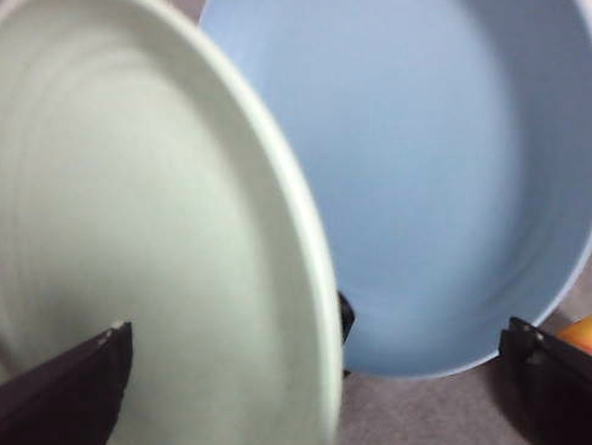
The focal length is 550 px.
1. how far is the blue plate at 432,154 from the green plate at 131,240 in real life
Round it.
Around 12cm.
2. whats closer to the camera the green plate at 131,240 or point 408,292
The green plate at 131,240.
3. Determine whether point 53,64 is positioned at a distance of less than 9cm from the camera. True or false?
False.
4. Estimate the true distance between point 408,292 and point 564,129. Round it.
Around 9cm.
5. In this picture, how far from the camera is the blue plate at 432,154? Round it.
Around 23cm.
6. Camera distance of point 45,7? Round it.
Around 18cm.
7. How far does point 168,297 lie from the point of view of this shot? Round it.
Around 19cm.
